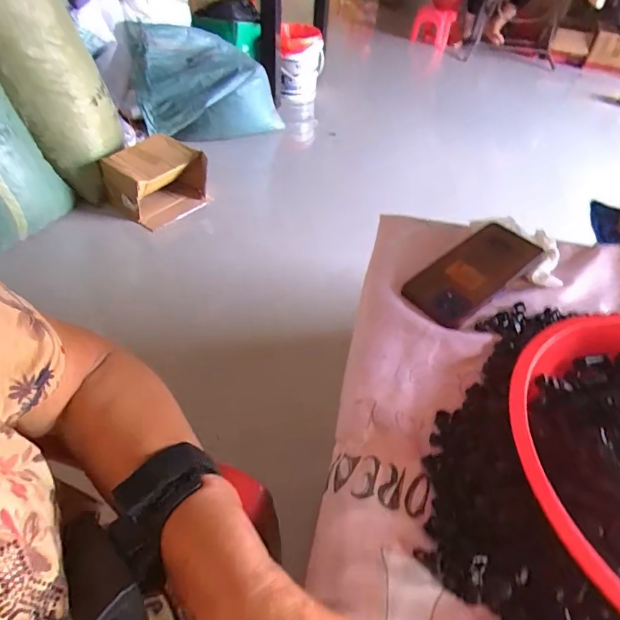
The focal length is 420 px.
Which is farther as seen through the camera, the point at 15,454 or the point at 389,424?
the point at 389,424

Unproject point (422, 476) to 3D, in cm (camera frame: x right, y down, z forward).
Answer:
(8.7, 12.8, 32.1)

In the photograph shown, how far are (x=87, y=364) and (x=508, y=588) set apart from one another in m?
0.31

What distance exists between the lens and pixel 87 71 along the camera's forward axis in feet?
3.66

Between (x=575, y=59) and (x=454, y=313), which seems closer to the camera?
(x=454, y=313)

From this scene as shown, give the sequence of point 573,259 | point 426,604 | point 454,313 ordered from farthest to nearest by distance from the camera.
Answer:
1. point 573,259
2. point 454,313
3. point 426,604

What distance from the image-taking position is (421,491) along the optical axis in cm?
31.4

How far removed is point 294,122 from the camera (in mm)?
1482

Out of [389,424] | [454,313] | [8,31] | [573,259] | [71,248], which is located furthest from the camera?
[71,248]

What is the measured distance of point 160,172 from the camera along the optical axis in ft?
3.68

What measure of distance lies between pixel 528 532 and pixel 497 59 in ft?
6.94

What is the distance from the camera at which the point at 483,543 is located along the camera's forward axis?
0.28 metres

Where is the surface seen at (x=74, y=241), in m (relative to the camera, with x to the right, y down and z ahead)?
(-0.754, -0.219, 1.337)

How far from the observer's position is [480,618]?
0.868 ft

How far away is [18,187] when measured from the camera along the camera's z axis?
1.02 m

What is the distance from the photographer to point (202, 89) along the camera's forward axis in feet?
3.68

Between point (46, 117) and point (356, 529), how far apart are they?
128.0cm

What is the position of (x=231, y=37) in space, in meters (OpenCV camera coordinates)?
(-0.236, -0.822, 1.261)

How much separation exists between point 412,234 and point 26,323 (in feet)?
1.34

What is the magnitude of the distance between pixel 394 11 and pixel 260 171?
0.93 m

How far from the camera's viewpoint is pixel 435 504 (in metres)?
0.31

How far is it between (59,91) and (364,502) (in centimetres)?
122.0

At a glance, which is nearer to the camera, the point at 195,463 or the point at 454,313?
the point at 195,463
